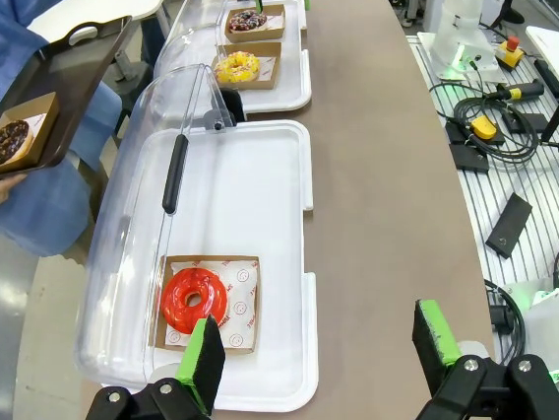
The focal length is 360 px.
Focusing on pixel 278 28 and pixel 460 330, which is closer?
pixel 460 330

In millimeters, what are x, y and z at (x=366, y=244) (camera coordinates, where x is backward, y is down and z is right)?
(-507, 49, 126)

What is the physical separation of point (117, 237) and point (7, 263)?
1.58 meters

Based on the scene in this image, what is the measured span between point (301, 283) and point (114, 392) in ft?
1.22

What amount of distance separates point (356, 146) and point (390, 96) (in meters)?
0.15

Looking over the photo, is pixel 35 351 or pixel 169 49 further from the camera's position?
pixel 35 351

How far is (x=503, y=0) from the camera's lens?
162.8cm

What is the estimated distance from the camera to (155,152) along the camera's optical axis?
2.030 feet

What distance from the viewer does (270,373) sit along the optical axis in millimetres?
424

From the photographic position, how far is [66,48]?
1.710 ft

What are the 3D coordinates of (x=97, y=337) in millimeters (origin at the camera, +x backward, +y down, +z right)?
(-453, 185, -266)

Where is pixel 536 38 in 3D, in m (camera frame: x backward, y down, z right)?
(-0.856, -0.563, 0.840)

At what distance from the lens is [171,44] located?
0.56 m

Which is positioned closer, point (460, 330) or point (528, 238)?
point (460, 330)

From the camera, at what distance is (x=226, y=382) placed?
16.58 inches

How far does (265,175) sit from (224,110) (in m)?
0.13

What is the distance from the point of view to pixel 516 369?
0.09 m

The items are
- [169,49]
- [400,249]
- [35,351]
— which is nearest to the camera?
[400,249]

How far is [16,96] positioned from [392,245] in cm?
65.6

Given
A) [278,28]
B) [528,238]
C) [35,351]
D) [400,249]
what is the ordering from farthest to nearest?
[35,351] > [278,28] > [528,238] > [400,249]

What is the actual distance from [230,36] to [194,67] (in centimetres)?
36.7

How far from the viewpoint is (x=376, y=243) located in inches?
19.94

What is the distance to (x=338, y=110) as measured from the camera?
644 mm
